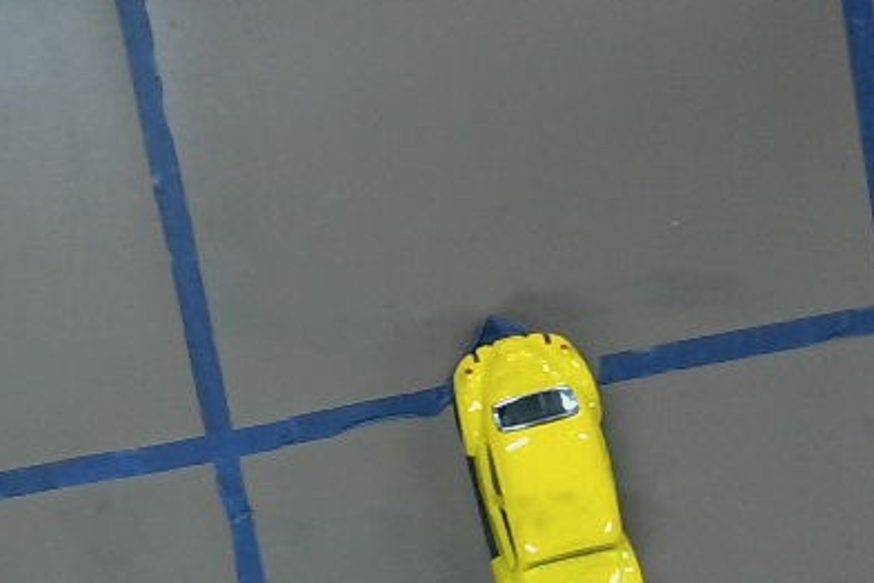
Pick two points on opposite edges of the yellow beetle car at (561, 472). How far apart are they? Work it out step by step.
Physical size: about 4.5 cm
Endpoints: (476, 494), (610, 461)
Size in the image = sqrt((610 - 476)^2 + (494 - 461)^2) = 138 px
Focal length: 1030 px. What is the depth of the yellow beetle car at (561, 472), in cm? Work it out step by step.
Distance from the camera = focal length * physical size / size in the image = 1030 * 4.5 / 138 = 33.6 cm
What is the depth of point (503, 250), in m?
0.36
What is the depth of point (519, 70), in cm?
34.9
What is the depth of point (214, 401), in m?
0.37
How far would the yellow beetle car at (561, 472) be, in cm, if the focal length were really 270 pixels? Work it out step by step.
Distance from the camera = focal length * physical size / size in the image = 270 * 4.5 / 138 = 8.8 cm
